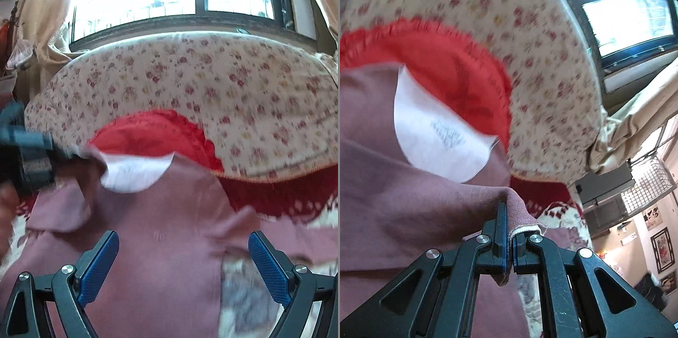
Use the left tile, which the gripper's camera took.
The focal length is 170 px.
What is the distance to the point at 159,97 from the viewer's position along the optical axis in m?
0.51

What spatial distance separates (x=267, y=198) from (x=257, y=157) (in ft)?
0.38

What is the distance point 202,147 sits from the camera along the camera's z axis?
1.328 feet

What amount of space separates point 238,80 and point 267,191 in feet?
1.08

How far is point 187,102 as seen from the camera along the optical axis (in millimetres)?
490

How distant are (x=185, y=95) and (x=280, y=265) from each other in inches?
19.79

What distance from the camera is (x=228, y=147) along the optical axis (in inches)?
17.42

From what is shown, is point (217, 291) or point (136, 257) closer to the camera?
point (217, 291)

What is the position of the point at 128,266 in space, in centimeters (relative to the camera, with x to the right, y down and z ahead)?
(-6.2, 14.4, 22.7)

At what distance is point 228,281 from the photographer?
0.20m

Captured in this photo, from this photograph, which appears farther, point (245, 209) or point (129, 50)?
point (129, 50)

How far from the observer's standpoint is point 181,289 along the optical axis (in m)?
0.19

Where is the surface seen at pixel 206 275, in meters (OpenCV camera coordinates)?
(0.051, 0.147, 0.204)

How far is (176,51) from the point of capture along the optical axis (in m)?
0.47

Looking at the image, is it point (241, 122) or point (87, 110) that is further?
point (87, 110)

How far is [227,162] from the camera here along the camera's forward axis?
434mm

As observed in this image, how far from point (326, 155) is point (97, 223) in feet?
2.04

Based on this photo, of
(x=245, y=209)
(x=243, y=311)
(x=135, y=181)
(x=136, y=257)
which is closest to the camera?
(x=243, y=311)

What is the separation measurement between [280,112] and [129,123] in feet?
1.45

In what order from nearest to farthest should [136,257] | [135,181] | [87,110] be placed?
[136,257], [135,181], [87,110]

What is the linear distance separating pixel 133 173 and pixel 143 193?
5.1 centimetres

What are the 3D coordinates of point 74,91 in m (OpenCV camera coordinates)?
(-0.387, -0.322, 0.582)

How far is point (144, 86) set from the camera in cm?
50.9
